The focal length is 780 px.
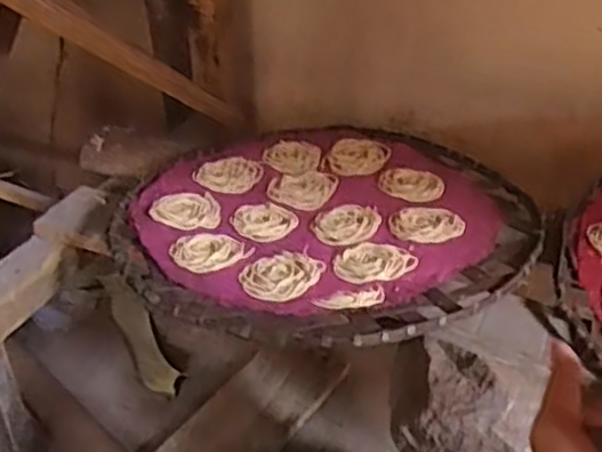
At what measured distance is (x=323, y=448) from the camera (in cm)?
107.5

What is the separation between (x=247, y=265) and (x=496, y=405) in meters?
0.255

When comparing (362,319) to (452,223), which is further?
(452,223)

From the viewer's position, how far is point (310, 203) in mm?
820

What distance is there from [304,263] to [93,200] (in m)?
0.317

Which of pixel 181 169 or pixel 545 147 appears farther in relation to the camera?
pixel 545 147

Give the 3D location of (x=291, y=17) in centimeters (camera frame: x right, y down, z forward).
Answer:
(-1.4, -32.3, 121.5)

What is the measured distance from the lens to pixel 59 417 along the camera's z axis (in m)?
1.074

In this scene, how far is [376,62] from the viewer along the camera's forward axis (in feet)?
3.795

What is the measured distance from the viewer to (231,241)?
0.745m

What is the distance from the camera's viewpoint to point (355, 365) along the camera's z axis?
118.5 centimetres

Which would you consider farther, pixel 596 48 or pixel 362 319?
pixel 596 48

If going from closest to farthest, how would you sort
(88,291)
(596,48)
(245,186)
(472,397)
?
(472,397)
(245,186)
(596,48)
(88,291)

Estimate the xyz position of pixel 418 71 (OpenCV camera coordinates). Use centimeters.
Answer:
(17.0, -22.3, 112.9)

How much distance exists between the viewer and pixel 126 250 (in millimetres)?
736

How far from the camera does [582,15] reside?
3.178ft

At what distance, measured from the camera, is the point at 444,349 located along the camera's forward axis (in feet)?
2.008

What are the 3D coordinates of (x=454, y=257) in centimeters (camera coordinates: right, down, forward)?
(14.1, 2.9, 72.3)

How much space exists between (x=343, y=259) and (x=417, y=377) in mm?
139

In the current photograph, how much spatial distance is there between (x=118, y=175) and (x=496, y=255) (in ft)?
1.594

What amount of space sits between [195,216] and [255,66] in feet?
1.871

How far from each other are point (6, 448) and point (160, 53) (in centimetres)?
61.7

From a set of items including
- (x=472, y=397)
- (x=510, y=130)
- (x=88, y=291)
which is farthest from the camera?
(x=88, y=291)
